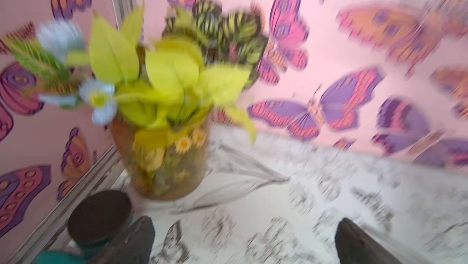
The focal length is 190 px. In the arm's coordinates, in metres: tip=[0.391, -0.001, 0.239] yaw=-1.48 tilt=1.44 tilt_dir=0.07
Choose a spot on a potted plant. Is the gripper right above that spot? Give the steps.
Potted plant: at (160, 96)
Where the gripper would land: below the image
Gap right in the image ≈ -0.095 m
Gap up in the image ≈ 0.141 m
Image right, in the arm's axes = (cos(yaw), sin(yaw)) = (cos(-1.48), sin(-1.48)) = (0.091, -0.996)
Image up, in the arm's axes = (-sin(yaw), cos(yaw)) = (0.996, 0.091)
Move = gap right * image right + gap up * image up = -0.095 * (0.091, -0.996) + 0.141 * (0.996, 0.091) = (0.132, 0.107) m
New position = tip + move = (0.391, -0.001) + (0.132, 0.107) = (0.523, 0.106) m
Distance to move = sqrt(0.132^2 + 0.107^2) = 0.170 m
Lined up (within 0.02 m)? 0.170 >= 0.02, so no
